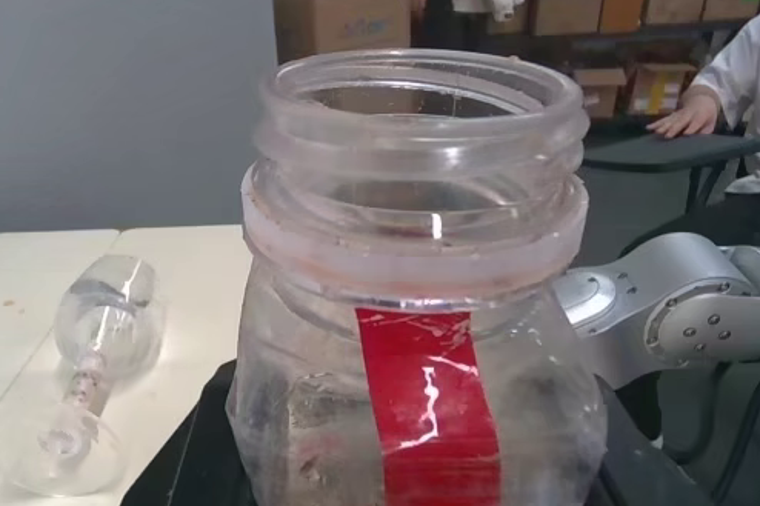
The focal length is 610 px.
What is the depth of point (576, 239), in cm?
6.5
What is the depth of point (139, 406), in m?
0.375
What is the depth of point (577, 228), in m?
0.065
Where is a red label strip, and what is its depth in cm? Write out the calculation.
Pixel: (439, 440)
Edge pixels: (387, 495), (500, 483)
Apparent size = sqrt((500 - 387)^2 + (495 - 483)^2) = 114 px
Real size: about 1.1 cm
Depth = focal length * real size / apparent size = 610 * 1.1 / 114 = 5.9 cm
